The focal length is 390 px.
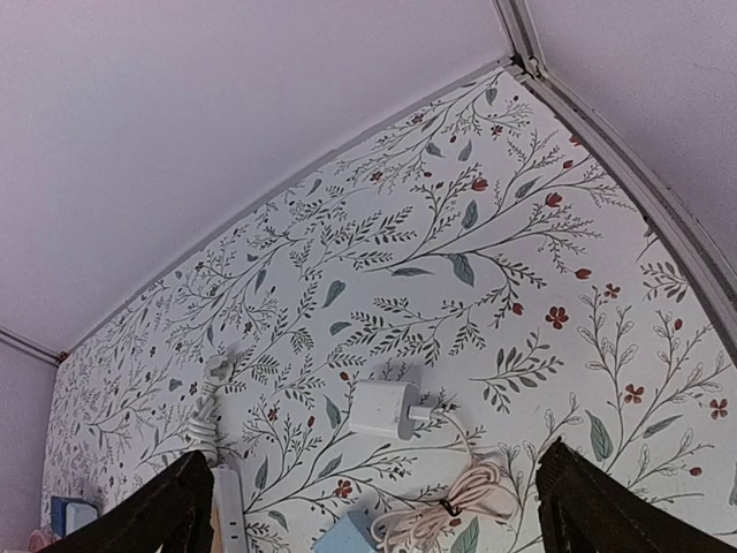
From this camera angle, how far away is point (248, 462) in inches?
13.23

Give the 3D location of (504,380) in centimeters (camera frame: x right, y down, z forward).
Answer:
(9.4, 7.4, 25.9)

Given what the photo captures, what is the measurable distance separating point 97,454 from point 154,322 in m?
0.250

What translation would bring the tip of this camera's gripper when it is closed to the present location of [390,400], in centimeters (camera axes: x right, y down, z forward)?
(1.3, 3.6, 17.4)

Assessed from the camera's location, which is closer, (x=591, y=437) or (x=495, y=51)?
(x=591, y=437)

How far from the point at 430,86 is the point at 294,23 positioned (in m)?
0.190

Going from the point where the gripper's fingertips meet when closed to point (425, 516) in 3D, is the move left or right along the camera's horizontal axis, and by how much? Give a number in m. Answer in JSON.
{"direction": "right", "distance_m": 0.035}

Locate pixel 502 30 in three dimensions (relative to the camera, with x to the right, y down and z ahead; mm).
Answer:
(166, -308, 412)

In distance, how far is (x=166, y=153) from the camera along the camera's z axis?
1.516 feet

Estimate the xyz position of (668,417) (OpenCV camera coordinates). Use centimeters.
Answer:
(18.8, 9.0, 18.7)

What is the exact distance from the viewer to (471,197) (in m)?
0.350

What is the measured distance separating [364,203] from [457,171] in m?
0.107

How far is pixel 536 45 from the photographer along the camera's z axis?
0.396 m

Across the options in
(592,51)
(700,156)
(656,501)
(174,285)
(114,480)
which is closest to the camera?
(656,501)

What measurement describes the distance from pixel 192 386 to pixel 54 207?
37.2 centimetres

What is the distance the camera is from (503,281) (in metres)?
0.296

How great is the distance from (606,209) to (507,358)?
0.146 m

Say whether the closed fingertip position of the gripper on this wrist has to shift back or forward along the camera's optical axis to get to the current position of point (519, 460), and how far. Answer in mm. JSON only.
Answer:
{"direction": "forward", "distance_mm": 133}

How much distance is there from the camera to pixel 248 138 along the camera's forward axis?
1.558ft

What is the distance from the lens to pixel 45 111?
358 millimetres

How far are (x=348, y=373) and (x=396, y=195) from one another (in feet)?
0.618

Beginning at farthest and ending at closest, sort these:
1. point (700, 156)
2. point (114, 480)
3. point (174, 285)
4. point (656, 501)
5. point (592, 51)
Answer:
point (174, 285), point (114, 480), point (592, 51), point (700, 156), point (656, 501)

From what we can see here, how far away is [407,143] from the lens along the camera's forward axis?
1.425 ft

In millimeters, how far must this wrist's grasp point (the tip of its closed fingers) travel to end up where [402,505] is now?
195

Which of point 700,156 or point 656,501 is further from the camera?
point 700,156

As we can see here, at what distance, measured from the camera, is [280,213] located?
495 mm

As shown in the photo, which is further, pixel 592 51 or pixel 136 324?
pixel 136 324
